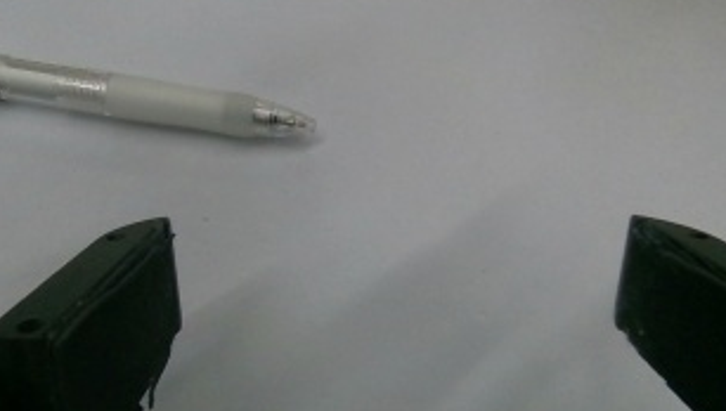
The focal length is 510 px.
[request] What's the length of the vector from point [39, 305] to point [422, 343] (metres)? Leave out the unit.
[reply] 0.080
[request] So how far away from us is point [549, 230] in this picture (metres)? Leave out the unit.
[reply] 0.136
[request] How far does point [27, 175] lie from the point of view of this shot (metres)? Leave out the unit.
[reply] 0.127
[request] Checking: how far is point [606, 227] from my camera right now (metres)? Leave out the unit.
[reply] 0.138
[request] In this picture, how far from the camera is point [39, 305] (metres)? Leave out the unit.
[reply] 0.063
